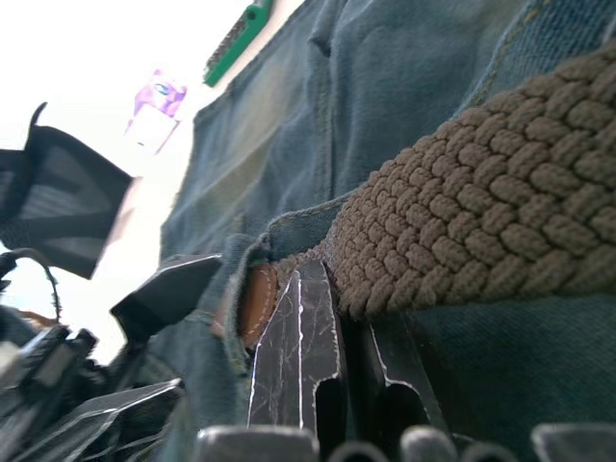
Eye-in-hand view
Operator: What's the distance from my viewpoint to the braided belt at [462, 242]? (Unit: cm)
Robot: Around 5.9 cm.
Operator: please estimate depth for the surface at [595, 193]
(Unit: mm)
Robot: Somewhere near 51 mm.
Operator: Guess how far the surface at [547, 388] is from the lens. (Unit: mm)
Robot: I'd estimate 89 mm.
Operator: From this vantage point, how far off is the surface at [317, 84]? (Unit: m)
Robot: I'd estimate 0.228 m.
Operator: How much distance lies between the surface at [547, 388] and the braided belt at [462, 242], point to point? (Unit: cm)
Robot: Estimated: 5.7 cm.
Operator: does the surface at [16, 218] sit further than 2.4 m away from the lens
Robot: no
